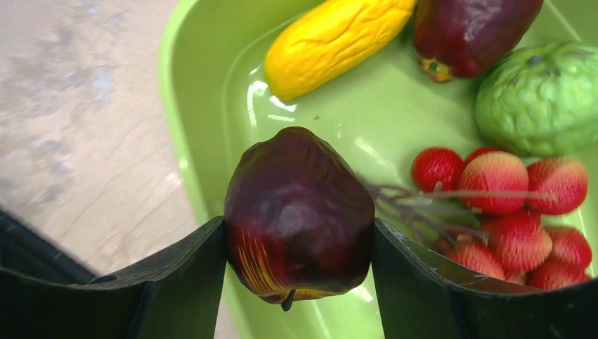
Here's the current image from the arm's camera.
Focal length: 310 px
1. If the gripper and the lumpy green ball were listed in the camera's left-to-right order, would the lumpy green ball come last?
Yes.
2. After a horizontal flip (left swapped with right), which half of the image would the part of the green tray at pixel (190, 106) be in, right or left?
Right.
3. To move the red berries off the picture by the shortest route, should it be slid left or right?
Right.
4. If y grows downward from the top of the photo, does the dark red fruit at pixel (299, 205) have a smaller y than the lumpy green ball?
No.
5. To make the dark red fruit at pixel (299, 205)'s bounding box enclose the lumpy green ball as well, do you extend it on the left or right side?
Right.
6. If the gripper moved left, as seen from its wrist camera, would that carry it toward the red berries?
No.
